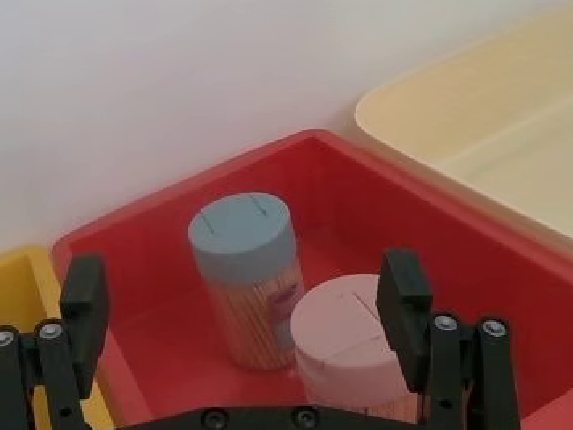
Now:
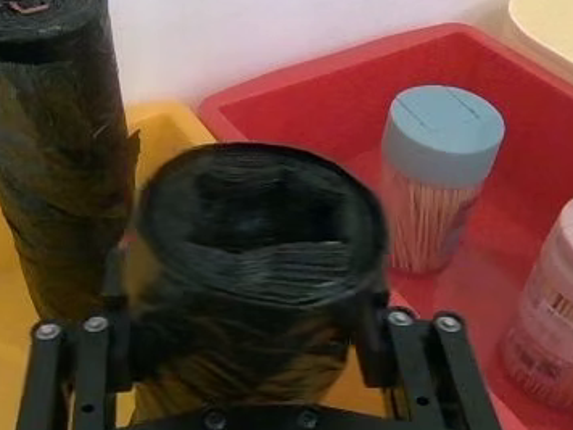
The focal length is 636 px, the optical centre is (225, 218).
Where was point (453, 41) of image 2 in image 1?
[303, 147]
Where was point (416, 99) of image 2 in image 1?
[217, 210]
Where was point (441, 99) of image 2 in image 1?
[240, 206]
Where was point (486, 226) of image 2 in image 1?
hidden
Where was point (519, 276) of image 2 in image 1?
hidden
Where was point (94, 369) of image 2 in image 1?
on the gripper
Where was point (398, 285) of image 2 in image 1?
[250, 384]
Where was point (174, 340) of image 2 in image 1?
on the gripper
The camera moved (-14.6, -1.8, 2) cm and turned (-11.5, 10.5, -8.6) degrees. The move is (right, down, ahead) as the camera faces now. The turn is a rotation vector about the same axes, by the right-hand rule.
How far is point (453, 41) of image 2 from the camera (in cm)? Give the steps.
Match in image 1: (303, 147)
Lens distortion: small
With the camera's turn undone = (303, 147) rotated by (11.5, -10.5, 8.6) degrees = (207, 18)
Parallax in x = 207 − 453 = -246 px
Pixels from centre = 207 − 225 = -18 px
Depth = (focal length × move right − pixels from centre × move ahead) / parallax = (636 × (-14.6) − (-18) × 2) / (-246) = (-9285.6 − (-36)) / (-246) = -9249.6 / (-246) = 37.6 cm
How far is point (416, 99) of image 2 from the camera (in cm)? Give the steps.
Match in image 1: (217, 210)
Lens distortion: small
With the camera's turn undone = (217, 210) rotated by (11.5, -10.5, 8.6) degrees = (109, 69)
Parallax in x = 109 − 416 = -307 px
Pixels from centre = 109 − 225 = -116 px
Depth = (focal length × move right − pixels from centre × move ahead) / parallax = (636 × (-14.6) − (-116) × 2) / (-307) = (-9285.6 − (-232)) / (-307) = -9053.6 / (-307) = 29.5 cm
